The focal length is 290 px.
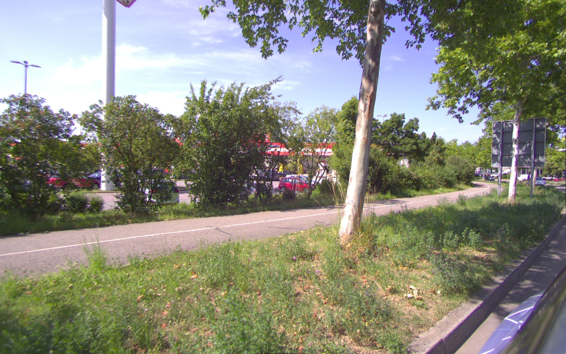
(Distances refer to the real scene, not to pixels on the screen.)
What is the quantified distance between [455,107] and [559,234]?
12406mm

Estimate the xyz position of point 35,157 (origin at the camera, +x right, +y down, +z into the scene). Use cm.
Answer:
(-662, -42, 794)

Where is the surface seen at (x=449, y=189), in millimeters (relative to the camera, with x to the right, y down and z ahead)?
(15912, 1451, 27428)

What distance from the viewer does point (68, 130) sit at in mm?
8783

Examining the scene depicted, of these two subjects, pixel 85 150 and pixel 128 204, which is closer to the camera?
pixel 85 150

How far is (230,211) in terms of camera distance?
1041 centimetres

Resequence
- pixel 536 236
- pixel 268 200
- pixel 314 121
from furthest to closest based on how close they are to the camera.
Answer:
pixel 314 121 > pixel 268 200 > pixel 536 236

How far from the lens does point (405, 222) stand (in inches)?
299

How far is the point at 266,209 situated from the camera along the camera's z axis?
1142 cm

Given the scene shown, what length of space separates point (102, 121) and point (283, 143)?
7.12 m

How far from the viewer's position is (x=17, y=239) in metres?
6.05

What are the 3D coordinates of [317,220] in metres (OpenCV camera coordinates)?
(1.16, 1.38, 8.87)

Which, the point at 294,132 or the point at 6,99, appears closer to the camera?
the point at 6,99

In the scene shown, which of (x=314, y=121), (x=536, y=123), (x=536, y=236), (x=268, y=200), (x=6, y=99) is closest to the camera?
(x=536, y=236)

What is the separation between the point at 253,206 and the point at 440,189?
20.8 metres

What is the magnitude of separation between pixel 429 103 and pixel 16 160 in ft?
63.1

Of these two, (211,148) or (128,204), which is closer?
(128,204)

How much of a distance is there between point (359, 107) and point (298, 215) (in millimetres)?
5838

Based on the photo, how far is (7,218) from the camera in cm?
732

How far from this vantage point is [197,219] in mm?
9089

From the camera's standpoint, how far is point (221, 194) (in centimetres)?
1117

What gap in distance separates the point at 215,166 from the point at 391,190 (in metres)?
14.1

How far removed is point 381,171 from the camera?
62.8ft
